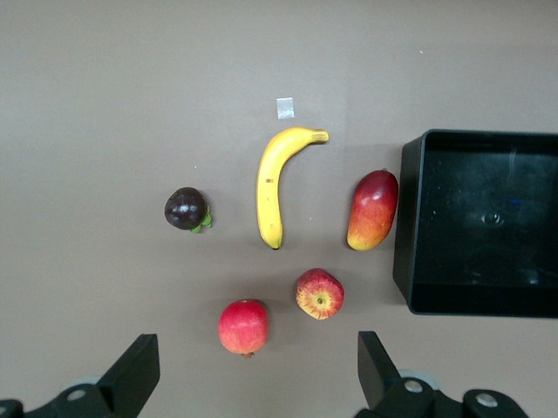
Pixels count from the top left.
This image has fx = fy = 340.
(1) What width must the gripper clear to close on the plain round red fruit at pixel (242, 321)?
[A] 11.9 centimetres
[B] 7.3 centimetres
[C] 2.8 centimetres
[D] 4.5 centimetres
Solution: B
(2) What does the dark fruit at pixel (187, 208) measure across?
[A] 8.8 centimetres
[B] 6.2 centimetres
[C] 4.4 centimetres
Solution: B
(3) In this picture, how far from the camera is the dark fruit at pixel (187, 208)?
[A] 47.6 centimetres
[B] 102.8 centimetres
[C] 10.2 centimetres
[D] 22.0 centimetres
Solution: A
